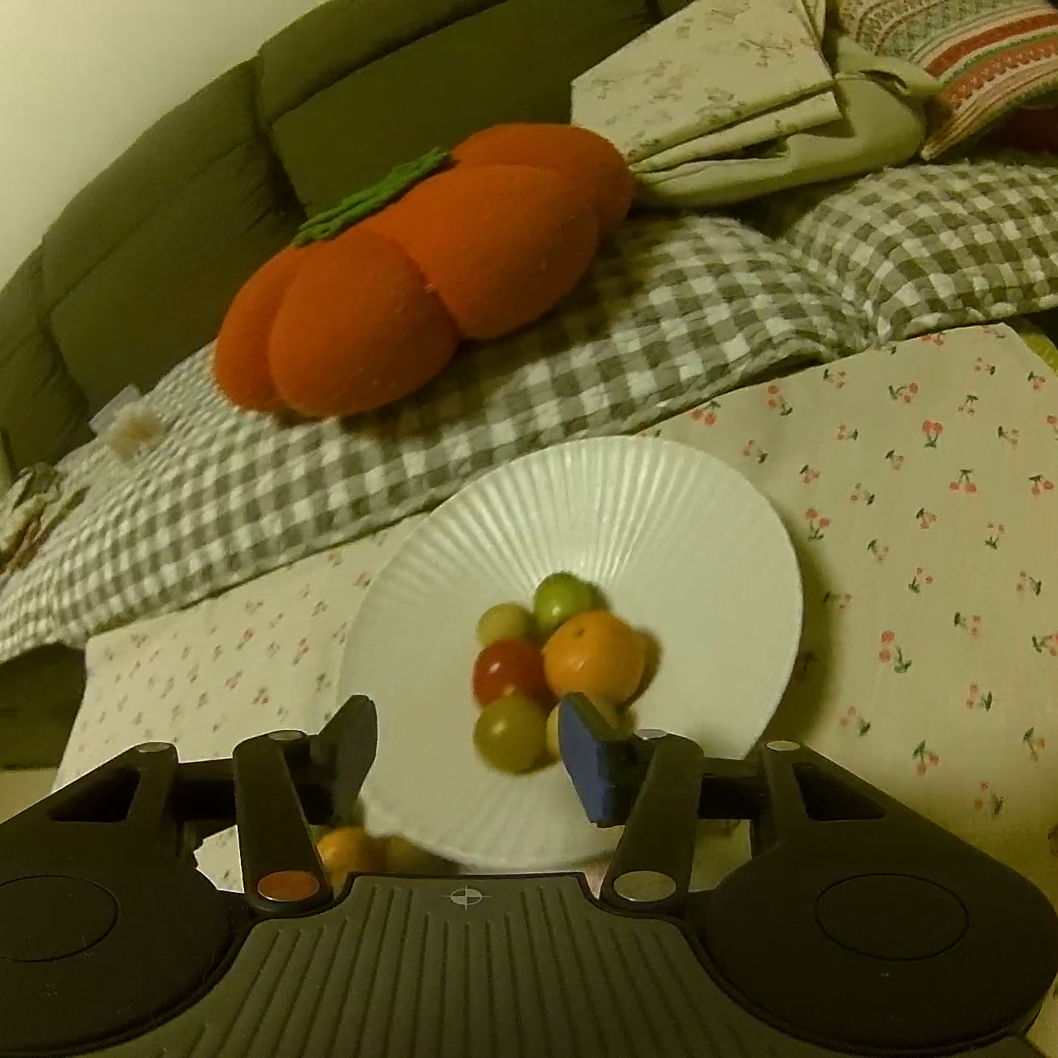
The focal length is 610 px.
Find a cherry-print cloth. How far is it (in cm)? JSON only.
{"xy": [939, 483], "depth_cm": 22.0}
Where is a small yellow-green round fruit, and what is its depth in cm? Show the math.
Pixel: (500, 622)
Edge pixels: (477, 627), (532, 618)
Apparent span = sqrt((532 - 477)^2 + (627 - 618)^2) = 56 px
True span: about 2.6 cm
Depth = focal length * true span / apparent span = 610 * 2.6 / 56 = 28.3 cm
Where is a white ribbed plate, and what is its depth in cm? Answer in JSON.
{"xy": [691, 556], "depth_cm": 24.9}
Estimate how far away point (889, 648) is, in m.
0.20
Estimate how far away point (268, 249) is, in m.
0.76
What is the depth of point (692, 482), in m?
0.26
